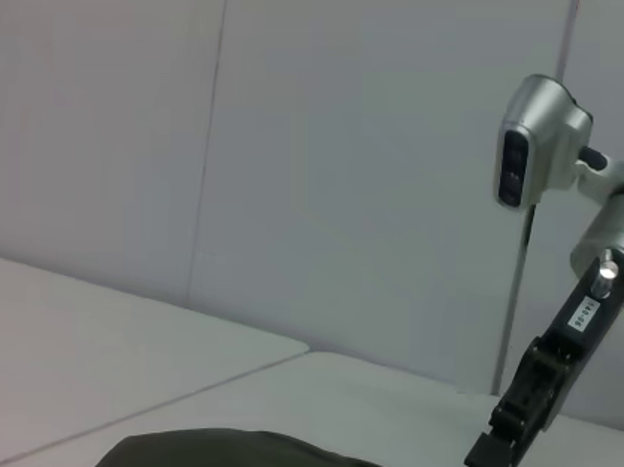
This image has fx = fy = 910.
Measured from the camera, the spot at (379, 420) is 777 millimetres away.
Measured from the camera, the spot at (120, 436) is 651 millimetres away.
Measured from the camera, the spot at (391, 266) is 957 millimetres away.
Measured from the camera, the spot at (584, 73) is 859 millimetres away.
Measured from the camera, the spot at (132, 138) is 1091 millimetres away.
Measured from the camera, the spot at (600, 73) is 853 millimetres away.
